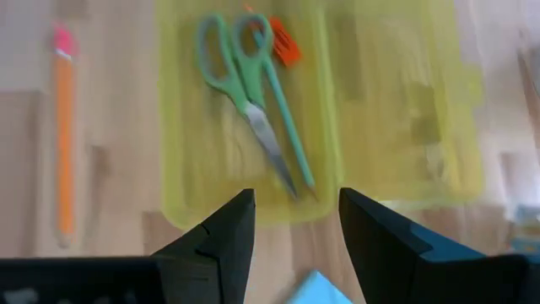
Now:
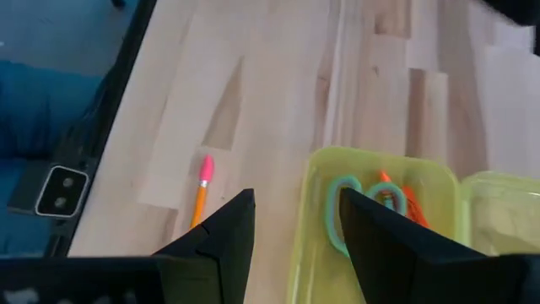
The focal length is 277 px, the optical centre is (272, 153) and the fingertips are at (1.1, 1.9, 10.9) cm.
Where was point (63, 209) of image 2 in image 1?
out of view
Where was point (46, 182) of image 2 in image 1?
out of view
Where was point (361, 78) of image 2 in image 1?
out of view
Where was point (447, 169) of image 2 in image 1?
out of view
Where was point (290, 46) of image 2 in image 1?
out of view
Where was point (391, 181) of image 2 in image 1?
[256, 14]
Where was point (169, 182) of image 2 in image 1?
[23, 62]
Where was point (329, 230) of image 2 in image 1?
[202, 71]
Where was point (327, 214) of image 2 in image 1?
[198, 58]
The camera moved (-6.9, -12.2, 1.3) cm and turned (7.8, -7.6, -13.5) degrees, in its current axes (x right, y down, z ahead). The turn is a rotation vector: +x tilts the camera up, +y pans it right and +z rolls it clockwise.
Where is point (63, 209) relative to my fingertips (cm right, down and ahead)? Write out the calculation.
In image 1: out of view, so can't triangulate
Depth by eye ≈ 23.8 cm
Right of the camera ≈ -18.2 cm
Down from the camera ≈ 4.8 cm
Offset = (right, down, depth) − fingertips = (-18.2, 4.8, 23.8) − (1.1, 1.9, 10.9) = (-19.3, 2.9, 12.9) cm
Would the fingertips close on that exact spot? no
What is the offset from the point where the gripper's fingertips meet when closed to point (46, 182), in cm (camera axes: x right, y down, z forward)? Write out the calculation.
In image 1: out of view, so can't triangulate
Depth by eye ≈ 22.8 cm
Right of the camera ≈ -18.9 cm
Down from the camera ≈ 2.4 cm
Offset = (right, down, depth) − fingertips = (-18.9, 2.4, 22.8) − (1.1, 1.9, 10.9) = (-20.0, 0.5, 11.9) cm
Would the fingertips close on that exact spot? no
